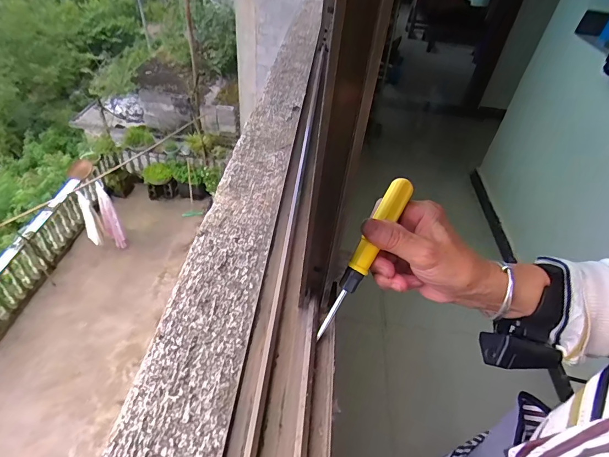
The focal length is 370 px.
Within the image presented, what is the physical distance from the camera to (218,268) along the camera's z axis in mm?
393

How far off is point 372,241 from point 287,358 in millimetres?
123

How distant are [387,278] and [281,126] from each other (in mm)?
378

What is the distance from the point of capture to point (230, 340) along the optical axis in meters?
0.34

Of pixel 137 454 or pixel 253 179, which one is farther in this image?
pixel 253 179

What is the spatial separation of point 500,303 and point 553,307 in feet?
0.16

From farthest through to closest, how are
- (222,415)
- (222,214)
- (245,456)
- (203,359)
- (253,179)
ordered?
(253,179) → (222,214) → (203,359) → (222,415) → (245,456)

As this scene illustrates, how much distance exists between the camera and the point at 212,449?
27.3 cm

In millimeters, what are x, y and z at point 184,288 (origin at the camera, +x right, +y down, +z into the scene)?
(-122, 61, 375)

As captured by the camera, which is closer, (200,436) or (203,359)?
(200,436)

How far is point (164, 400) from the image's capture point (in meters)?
0.29

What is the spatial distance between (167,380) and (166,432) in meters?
0.04

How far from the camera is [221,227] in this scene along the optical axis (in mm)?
439

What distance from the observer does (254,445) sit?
0.871 ft

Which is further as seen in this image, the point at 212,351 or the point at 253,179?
the point at 253,179

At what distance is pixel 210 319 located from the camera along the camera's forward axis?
35.0 cm

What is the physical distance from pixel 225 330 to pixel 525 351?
0.898 feet

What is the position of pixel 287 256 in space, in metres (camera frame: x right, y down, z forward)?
(-0.017, 0.028, 0.370)

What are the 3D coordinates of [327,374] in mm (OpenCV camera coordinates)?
(19, 118, 301)

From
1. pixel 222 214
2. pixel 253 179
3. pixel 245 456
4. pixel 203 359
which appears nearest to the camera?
pixel 245 456

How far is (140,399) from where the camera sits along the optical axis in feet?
0.97

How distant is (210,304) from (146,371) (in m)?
0.08

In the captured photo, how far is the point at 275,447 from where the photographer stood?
0.875ft
